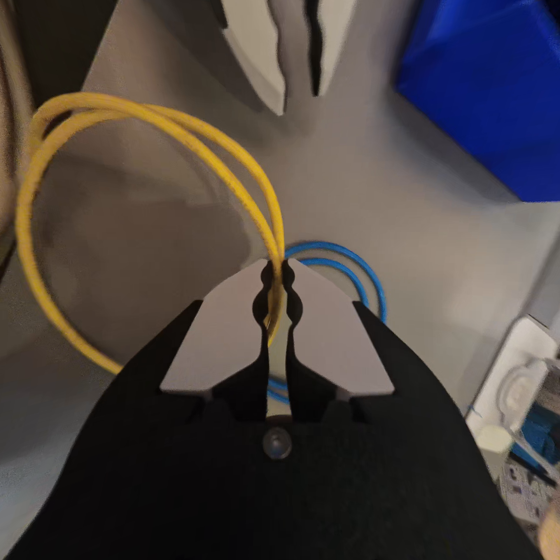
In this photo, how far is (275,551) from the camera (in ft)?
0.120

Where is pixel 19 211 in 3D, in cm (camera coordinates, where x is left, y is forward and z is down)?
(14.7, 13.2, -3.8)

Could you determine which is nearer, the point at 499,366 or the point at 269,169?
the point at 269,169

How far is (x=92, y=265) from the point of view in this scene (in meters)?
0.165

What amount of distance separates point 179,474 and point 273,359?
192 millimetres

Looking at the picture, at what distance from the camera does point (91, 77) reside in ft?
0.481

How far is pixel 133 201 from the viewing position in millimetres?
167

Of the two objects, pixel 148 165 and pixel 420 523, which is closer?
pixel 420 523

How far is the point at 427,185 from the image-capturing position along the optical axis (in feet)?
0.851

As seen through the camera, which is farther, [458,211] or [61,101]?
[458,211]

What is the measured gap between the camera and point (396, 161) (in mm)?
239

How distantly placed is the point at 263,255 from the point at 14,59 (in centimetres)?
19.3

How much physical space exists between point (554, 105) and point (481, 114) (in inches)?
1.79

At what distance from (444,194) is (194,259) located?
0.930 ft

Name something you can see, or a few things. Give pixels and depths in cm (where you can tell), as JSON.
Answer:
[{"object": "pale switch", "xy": [521, 409], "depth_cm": 42.0}, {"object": "grey table", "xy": [378, 181], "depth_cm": 23.6}, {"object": "yellow cord", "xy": [194, 133]}]

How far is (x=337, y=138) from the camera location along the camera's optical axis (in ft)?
0.696

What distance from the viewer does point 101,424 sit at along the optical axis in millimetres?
56

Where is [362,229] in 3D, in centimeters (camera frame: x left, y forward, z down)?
(-8.4, 24.0, -5.1)
